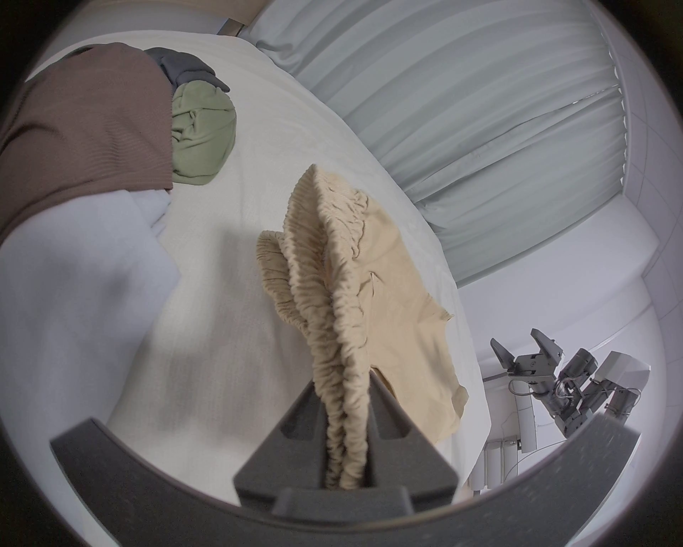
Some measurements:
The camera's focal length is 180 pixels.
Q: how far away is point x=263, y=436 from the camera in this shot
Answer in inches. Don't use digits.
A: four inches
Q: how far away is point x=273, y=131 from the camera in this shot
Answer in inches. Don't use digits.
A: ten inches
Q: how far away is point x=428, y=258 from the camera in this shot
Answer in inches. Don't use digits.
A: twenty-eight inches
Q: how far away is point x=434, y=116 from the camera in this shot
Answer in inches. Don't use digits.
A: thirty inches
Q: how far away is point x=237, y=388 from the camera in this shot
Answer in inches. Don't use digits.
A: four inches
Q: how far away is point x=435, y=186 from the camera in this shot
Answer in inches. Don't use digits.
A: forty-three inches
